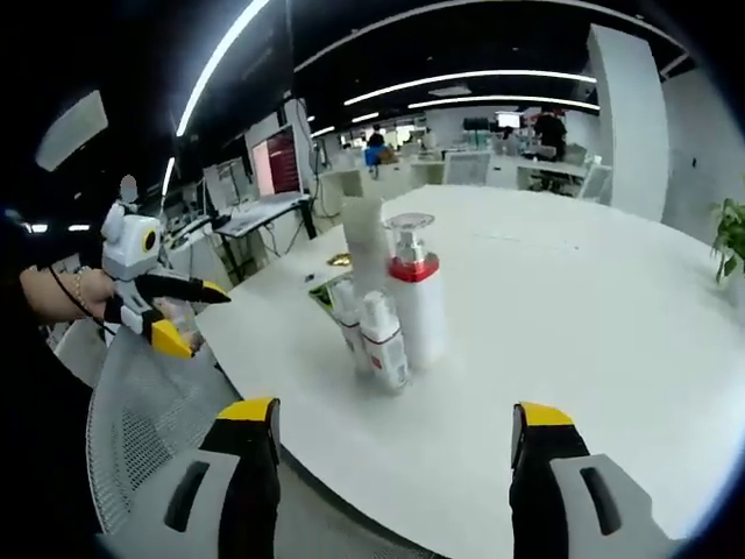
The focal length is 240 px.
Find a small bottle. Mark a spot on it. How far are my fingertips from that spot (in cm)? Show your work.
Where the fingertips would meet: at (406, 387), depth ≈ 12.8 cm
Small bottle: at (381, 326), depth ≈ 20.1 cm
Forward = object depth - fingertip depth = 20.1 - 12.8 = 7.3 cm
Right of the fingertips ≈ -1.5 cm
Down from the fingertips ≈ -2.3 cm
Total distance = √(forward² + right² + down²) = √(7.3² + (-1.5)² + (-2.3)²) = 7.8 cm
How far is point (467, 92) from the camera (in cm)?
392.1
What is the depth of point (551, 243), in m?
0.47
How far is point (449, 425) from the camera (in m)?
0.20
